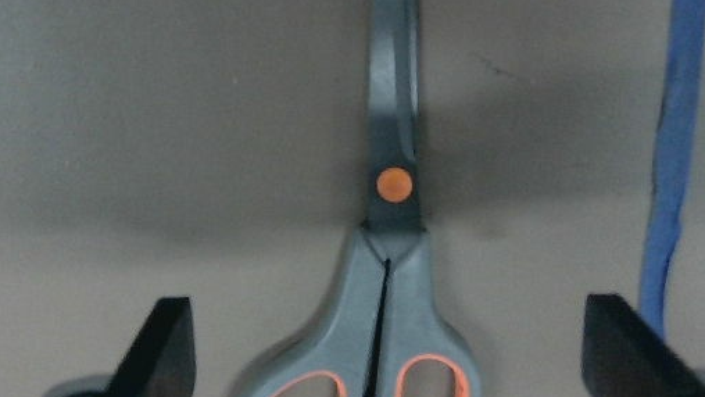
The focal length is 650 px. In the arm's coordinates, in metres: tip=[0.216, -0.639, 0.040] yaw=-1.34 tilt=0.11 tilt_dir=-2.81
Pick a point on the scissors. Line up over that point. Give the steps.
Scissors: at (393, 183)
Going straight down, the gripper lands at: (381, 238)
Error right in the picture ≈ 0.004 m
Error up in the picture ≈ 0.018 m
Picture right, in the arm's axes = (cos(yaw), sin(yaw)) = (cos(-1.34), sin(-1.34)) = (0.229, -0.973)
Picture up, in the arm's axes = (-sin(yaw), cos(yaw)) = (0.973, 0.229)
Move = error right * picture right + error up * picture up = 0.004 * (0.229, -0.973) + 0.018 * (0.973, 0.229) = (0.018, 0.000) m
Target = tip + move = (0.216, -0.639) + (0.018, 0.000) = (0.234, -0.639) m
Length of the move = sqrt(0.018^2 + 0.000^2) = 0.018 m
Already lined up (within 0.02 m)? 0.018 < 0.02, so yes
